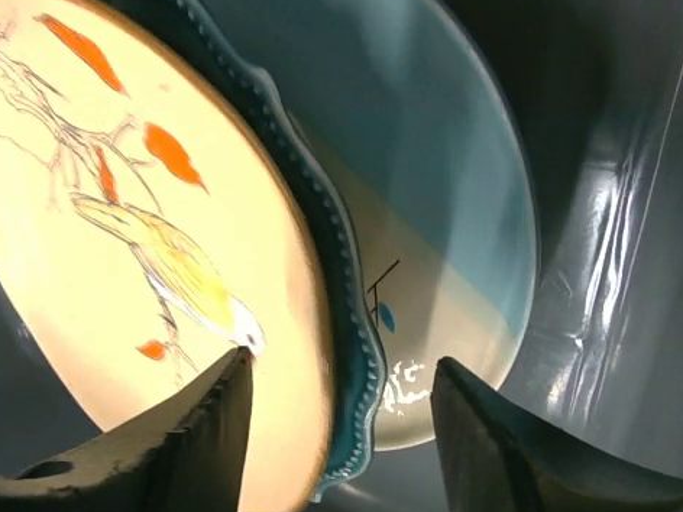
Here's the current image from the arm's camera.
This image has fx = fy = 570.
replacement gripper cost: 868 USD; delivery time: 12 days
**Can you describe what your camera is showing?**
Your two dark gripper fingers are over a stack of plates, with a cream one painted with a yellow bird on top, a teal scalloped-edged one beneath it and a blue-and-cream one beside them, all on a shiny dark surface.

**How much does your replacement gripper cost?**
868 USD

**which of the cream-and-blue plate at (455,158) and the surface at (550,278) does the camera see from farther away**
The surface at (550,278) is deeper.

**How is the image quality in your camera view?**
The image is somewhat soft, with bright glare on the shiny surfaces.

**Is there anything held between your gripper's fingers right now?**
No, nothing appears gripped

